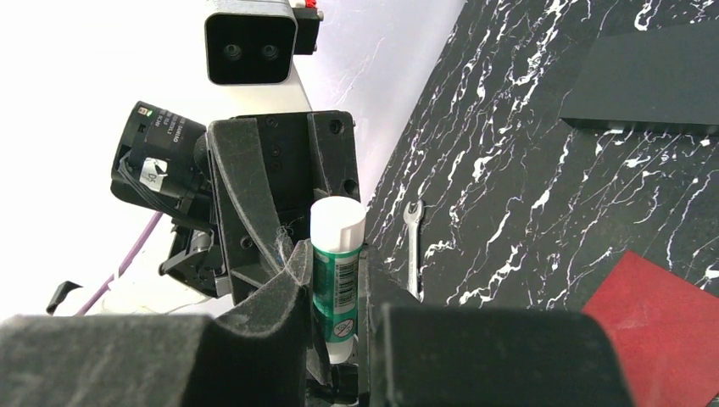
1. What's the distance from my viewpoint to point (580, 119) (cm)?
41.2
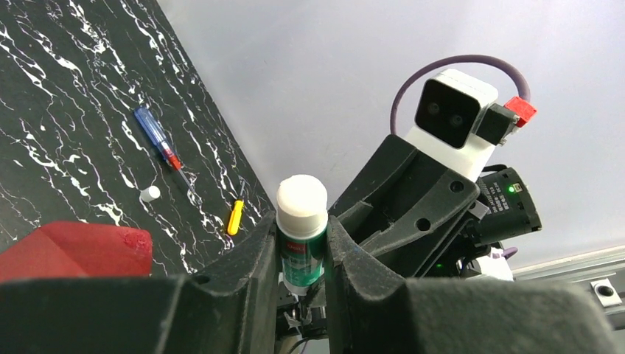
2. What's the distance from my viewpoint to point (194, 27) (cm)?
75.7
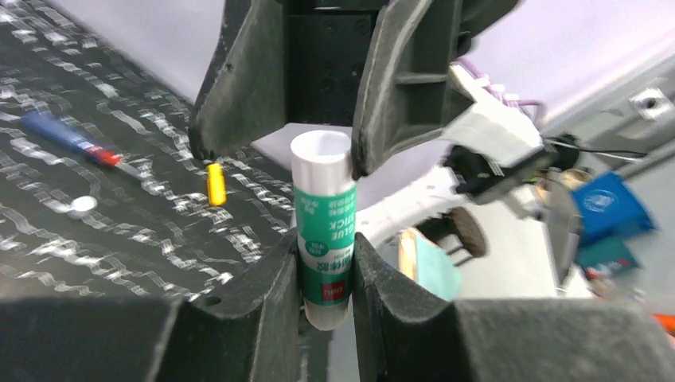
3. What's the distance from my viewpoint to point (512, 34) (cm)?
63.6
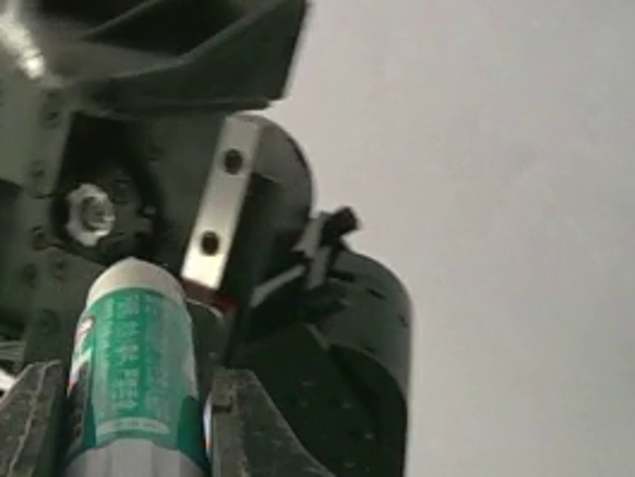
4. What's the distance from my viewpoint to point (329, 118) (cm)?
67.8
